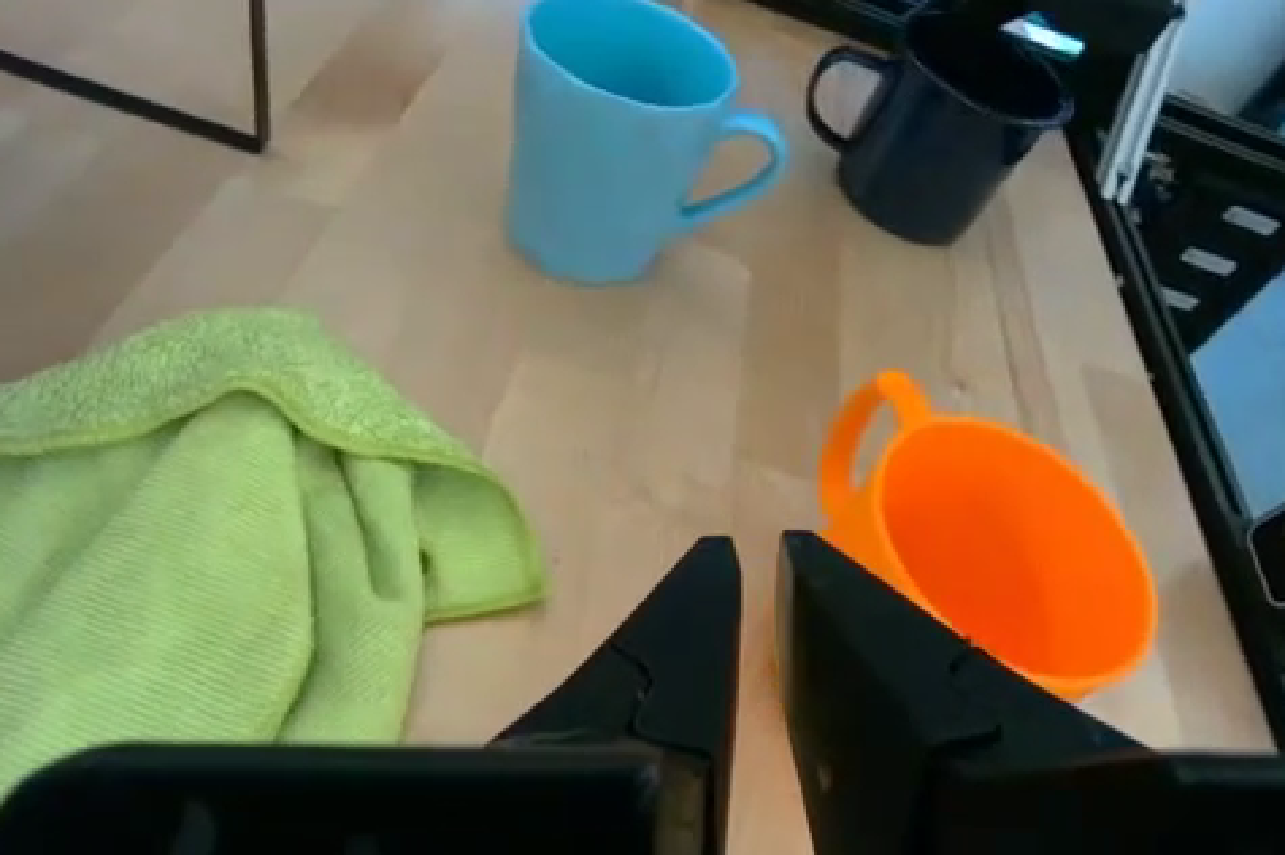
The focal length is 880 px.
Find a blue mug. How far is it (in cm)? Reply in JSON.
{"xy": [599, 36], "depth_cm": 37.2}
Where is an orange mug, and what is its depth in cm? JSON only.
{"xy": [983, 528], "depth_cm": 28.3}
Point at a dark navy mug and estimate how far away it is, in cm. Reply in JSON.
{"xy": [934, 139], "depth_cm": 45.5}
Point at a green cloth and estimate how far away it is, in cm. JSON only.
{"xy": [142, 547], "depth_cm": 23.6}
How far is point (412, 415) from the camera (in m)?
0.292
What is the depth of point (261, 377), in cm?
26.0
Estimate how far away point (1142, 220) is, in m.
0.716
